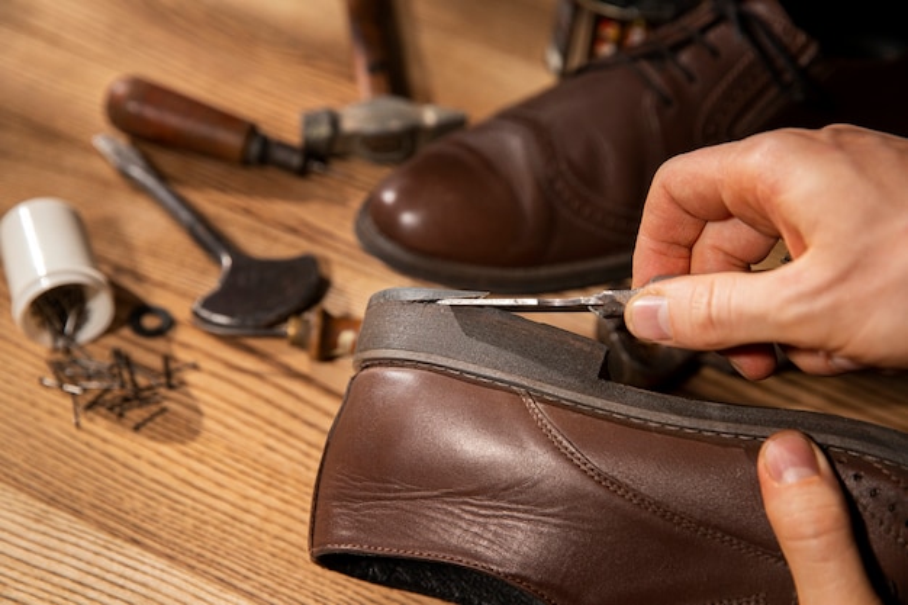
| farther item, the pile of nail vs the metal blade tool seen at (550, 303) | The pile of nail |
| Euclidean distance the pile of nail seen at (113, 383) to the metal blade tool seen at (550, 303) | 27 centimeters |
